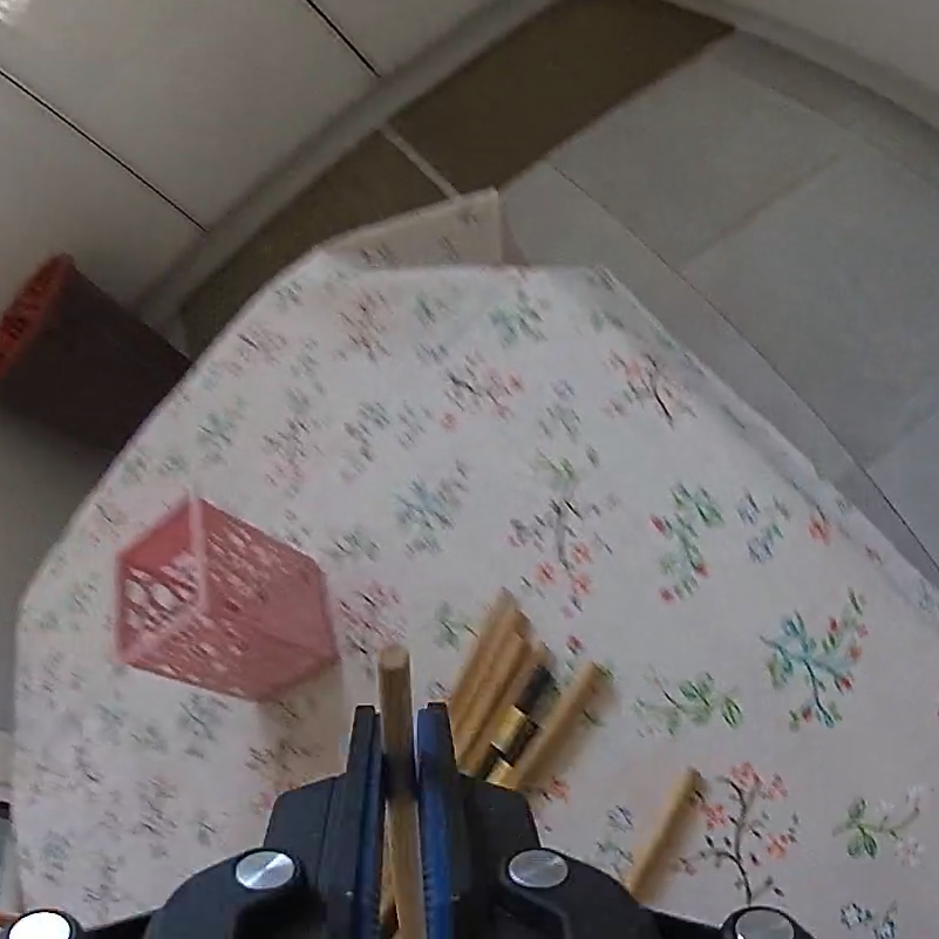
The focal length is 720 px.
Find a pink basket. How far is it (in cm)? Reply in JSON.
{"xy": [222, 606], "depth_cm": 33.4}
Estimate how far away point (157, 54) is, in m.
0.86
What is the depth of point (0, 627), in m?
0.83
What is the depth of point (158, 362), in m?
1.08
